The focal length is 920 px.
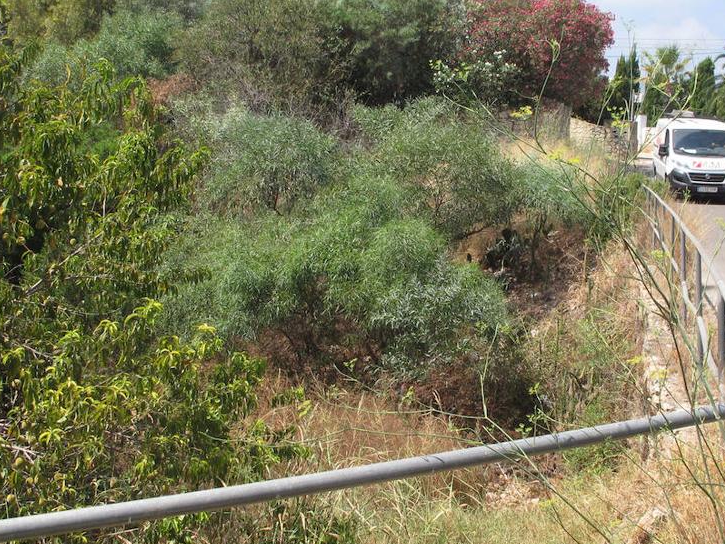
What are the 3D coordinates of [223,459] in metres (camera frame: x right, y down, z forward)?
(-0.72, 0.98, 4.83)

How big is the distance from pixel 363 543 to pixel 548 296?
878cm

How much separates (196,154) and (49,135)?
1051 mm

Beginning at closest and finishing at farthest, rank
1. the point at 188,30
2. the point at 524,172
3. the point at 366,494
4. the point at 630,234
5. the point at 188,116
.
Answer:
the point at 630,234 < the point at 366,494 < the point at 524,172 < the point at 188,116 < the point at 188,30

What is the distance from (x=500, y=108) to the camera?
2119 centimetres

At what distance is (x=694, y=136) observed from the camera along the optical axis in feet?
66.4

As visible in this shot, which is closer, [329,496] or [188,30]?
[329,496]

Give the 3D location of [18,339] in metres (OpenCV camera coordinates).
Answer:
(-1.91, 0.37, 5.15)

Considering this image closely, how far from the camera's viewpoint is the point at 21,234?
533 cm

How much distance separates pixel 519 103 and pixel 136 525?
18110 mm

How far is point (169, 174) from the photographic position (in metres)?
5.71

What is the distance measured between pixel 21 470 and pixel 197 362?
1.09 metres

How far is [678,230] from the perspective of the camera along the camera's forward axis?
7584 mm

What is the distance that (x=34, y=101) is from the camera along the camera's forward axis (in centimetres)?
565

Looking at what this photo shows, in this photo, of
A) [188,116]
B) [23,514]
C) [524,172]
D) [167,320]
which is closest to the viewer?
[23,514]

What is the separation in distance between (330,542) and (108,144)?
9.66 m

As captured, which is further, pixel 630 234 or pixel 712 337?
pixel 712 337

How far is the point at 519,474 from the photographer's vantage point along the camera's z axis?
23.2 feet

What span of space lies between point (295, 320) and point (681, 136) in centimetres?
1298

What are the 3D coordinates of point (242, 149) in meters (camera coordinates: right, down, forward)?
(-1.80, -1.84, 13.82)

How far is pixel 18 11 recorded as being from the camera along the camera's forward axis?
111ft

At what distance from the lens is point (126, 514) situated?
6.73 feet

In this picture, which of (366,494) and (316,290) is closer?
(366,494)
